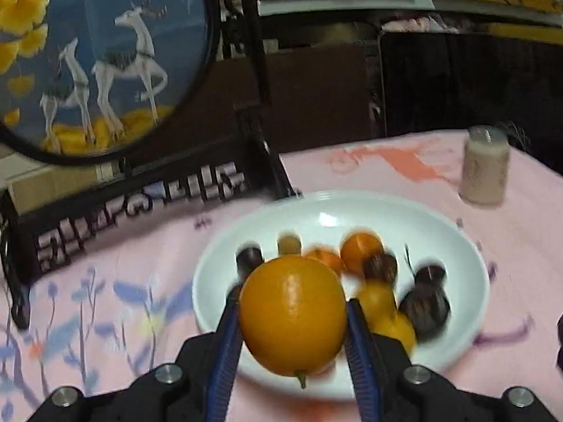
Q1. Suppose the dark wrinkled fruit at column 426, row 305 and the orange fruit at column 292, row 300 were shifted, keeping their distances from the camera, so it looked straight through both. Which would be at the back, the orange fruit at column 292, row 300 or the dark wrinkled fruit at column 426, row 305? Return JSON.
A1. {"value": "the dark wrinkled fruit"}

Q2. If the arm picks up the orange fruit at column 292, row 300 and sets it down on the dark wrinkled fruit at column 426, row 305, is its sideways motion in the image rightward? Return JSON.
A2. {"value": "yes"}

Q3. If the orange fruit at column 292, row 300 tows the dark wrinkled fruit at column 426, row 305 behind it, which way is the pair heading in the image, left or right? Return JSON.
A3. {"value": "left"}

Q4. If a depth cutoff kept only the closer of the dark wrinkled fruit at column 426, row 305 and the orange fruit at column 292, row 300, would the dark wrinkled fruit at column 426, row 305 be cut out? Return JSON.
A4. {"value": "yes"}

